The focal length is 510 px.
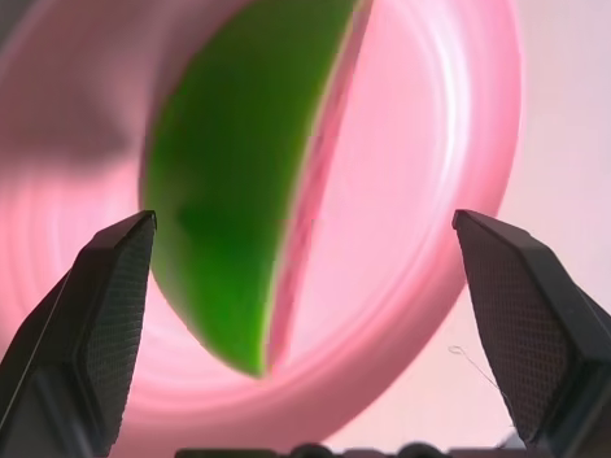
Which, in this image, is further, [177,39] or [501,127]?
[501,127]

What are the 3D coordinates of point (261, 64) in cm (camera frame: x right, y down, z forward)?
(-1.1, -3.9, 11.9)

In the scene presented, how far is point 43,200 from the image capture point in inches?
4.98

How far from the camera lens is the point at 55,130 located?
12.0cm

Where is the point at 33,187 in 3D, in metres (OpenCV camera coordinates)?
(-0.069, -0.010, 0.123)

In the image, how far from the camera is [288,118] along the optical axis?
114 millimetres

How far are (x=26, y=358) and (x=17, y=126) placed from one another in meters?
0.064

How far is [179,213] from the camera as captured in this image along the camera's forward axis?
12.9 cm

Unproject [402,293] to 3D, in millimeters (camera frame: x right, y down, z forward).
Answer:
(45, 30, 247)

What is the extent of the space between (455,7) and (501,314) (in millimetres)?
114

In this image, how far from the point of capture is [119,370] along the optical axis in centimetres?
9.5

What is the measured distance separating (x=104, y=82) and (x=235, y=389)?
14.6cm

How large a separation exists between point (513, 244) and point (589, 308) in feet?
0.065

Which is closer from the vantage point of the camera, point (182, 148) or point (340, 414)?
point (182, 148)

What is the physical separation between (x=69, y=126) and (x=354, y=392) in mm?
187

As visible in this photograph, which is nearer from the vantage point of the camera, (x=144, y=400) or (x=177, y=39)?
(x=177, y=39)

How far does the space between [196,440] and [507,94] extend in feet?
0.614

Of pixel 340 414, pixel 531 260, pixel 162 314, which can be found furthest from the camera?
pixel 340 414

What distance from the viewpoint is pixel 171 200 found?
131mm

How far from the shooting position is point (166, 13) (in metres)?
0.122

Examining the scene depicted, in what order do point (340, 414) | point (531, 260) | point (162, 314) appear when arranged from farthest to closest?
point (340, 414), point (162, 314), point (531, 260)

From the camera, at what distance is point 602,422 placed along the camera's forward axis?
3.17 inches

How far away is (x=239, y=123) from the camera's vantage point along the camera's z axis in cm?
11.9
